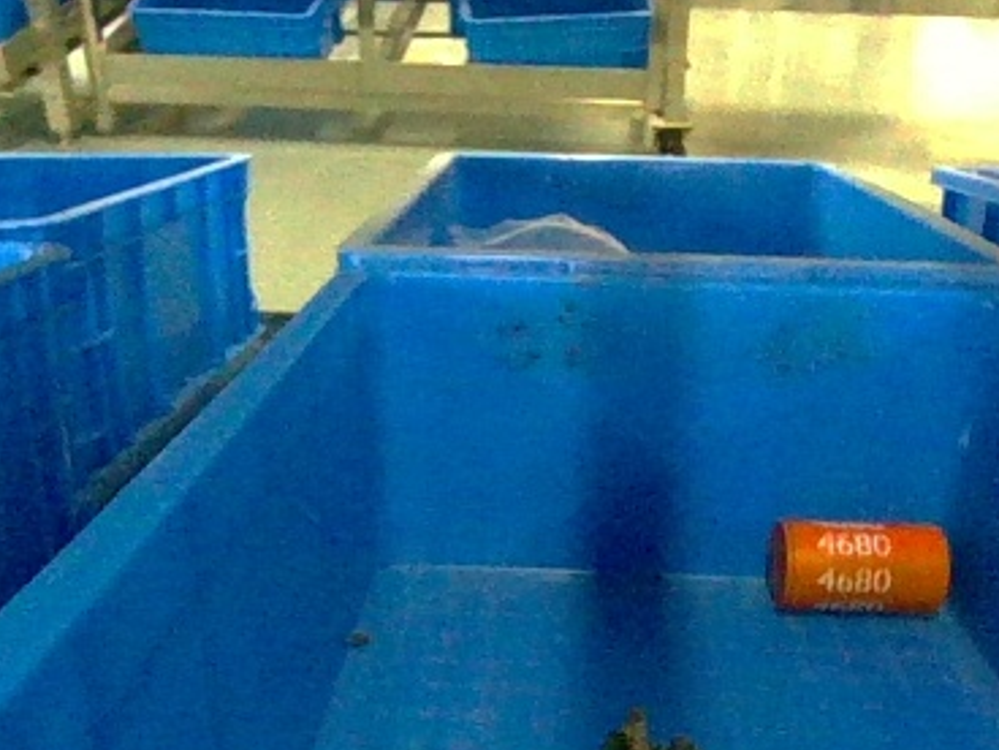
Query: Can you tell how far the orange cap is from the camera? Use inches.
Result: From the lens, the orange cap is about 20.4 inches away.
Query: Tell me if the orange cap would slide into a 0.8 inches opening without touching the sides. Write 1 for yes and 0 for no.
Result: 0
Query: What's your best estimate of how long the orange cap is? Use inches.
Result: Physically, the orange cap is about 3.3 inches in length.
